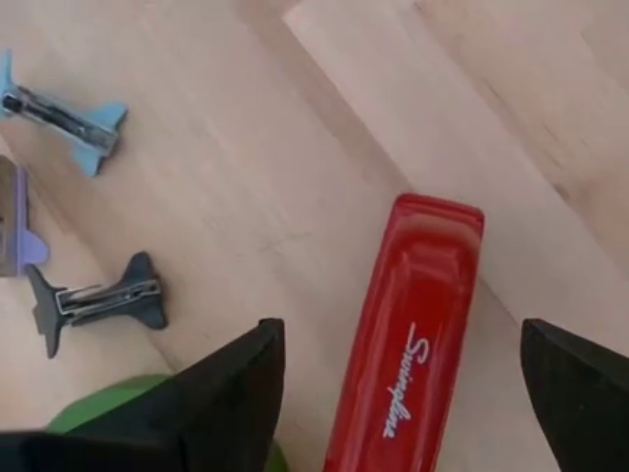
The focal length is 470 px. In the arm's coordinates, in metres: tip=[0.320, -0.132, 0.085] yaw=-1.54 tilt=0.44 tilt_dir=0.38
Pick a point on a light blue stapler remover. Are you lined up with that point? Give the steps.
Light blue stapler remover: pixel (89, 128)
Spot straight below the gripper: (416, 332)
Error right in the image ~ -0.148 m
Error up in the image ~ 0.087 m
Image right, in the arm's axes = (cos(yaw), sin(yaw)) = (cos(-1.54), sin(-1.54)) = (0.031, -1.000)
Image up, in the arm's axes = (-sin(yaw), cos(yaw)) = (1.000, 0.031)
Move = error right * image right + error up * image up = -0.148 * (0.031, -1.000) + 0.087 * (1.000, 0.031) = (0.082, 0.151) m
Goal = tip + move = (0.320, -0.132) + (0.082, 0.151) = (0.402, 0.019) m
Length of the move = sqrt(0.082**2 + 0.151**2) = 0.172 m
Lined up (within 0.02 m)? 0.172 >= 0.02, so no
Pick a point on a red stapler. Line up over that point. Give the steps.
Red stapler: pixel (398, 385)
Spot straight below the gripper: (416, 332)
Error right in the image ~ -0.005 m
Error up in the image ~ -0.016 m
Image right, in the arm's axes = (cos(yaw), sin(yaw)) = (cos(-1.54), sin(-1.54)) = (0.031, -1.000)
Image up, in the arm's axes = (-sin(yaw), cos(yaw)) = (1.000, 0.031)
Move = error right * image right + error up * image up = -0.005 * (0.031, -1.000) + (-0.016) * (1.000, 0.031) = (-0.016, 0.005) m
Goal = tip + move = (0.320, -0.132) + (-0.016, 0.005) = (0.304, -0.127) m
Length of the move = sqrt((-0.016)**2 + 0.005**2) = 0.017 m
Lined up already (within 0.02 m)? 0.017 < 0.02, so yes
